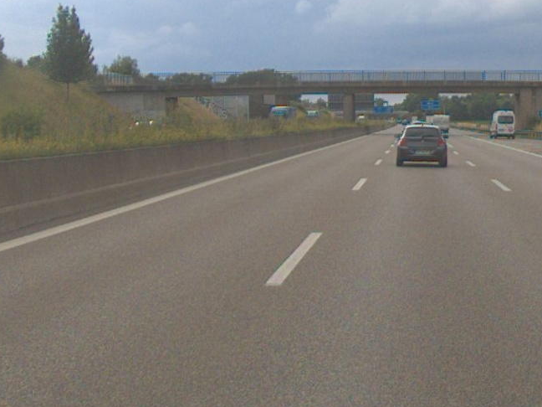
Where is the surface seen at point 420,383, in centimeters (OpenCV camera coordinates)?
(88, 101, 799)

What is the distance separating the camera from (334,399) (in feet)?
24.9

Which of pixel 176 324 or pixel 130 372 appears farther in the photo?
pixel 176 324

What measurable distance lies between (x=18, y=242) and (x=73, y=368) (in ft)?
30.4

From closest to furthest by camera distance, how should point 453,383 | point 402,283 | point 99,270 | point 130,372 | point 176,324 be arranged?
point 453,383 → point 130,372 → point 176,324 → point 402,283 → point 99,270

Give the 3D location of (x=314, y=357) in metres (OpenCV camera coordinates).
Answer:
(0.29, 0.96, 9.00)

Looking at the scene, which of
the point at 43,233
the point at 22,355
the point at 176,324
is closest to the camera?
the point at 22,355

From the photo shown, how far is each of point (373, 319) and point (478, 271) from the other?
3556 mm

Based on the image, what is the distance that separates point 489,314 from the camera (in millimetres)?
10893

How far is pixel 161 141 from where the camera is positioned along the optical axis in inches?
1268

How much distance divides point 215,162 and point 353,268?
2462cm

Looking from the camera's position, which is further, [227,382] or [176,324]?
[176,324]

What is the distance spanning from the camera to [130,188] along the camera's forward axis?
27.1 meters

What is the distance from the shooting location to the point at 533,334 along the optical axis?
32.3 feet

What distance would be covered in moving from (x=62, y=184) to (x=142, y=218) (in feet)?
4.61

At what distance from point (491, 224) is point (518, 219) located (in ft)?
3.88

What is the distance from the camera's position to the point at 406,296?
12.1m

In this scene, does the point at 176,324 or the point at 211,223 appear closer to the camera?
the point at 176,324

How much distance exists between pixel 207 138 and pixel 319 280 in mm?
25065

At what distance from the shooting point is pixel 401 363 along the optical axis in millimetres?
8815

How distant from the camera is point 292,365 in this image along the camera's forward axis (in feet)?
28.8

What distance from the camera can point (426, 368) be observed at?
8578 millimetres

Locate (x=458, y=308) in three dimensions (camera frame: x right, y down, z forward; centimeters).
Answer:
(156, 84, 1124)
